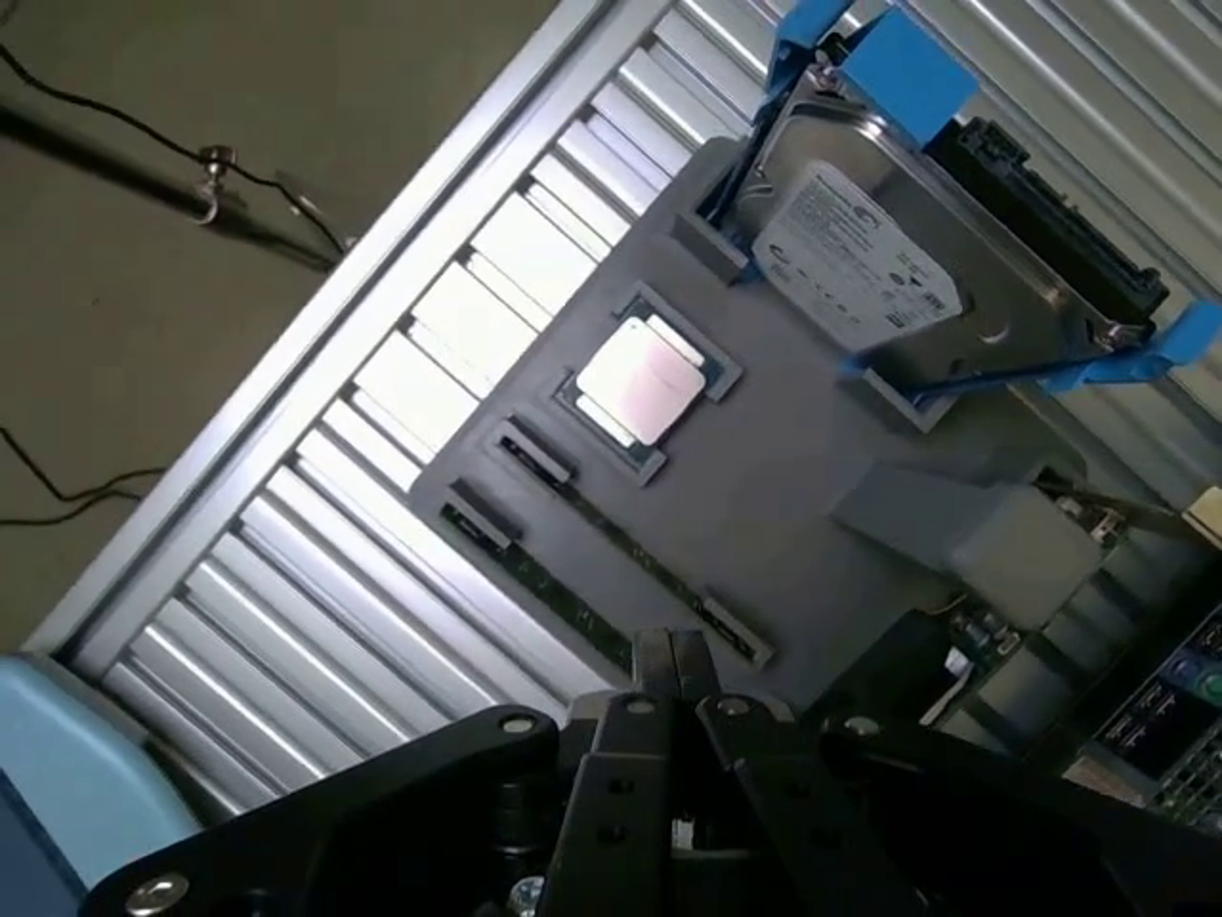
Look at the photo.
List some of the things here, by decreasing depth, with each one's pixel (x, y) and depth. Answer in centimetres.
- green circuit board: [608, 640]; 32.5 cm
- green circuit board: [623, 541]; 32.2 cm
- gray plastic tray: [737, 501]; 32.2 cm
- light blue plastic object: [100, 799]; 30.5 cm
- silver hard drive: [862, 232]; 21.3 cm
- light blue plastic object: [799, 33]; 16.1 cm
- light blue plastic object: [896, 65]; 16.1 cm
- light blue plastic object: [1192, 335]; 15.9 cm

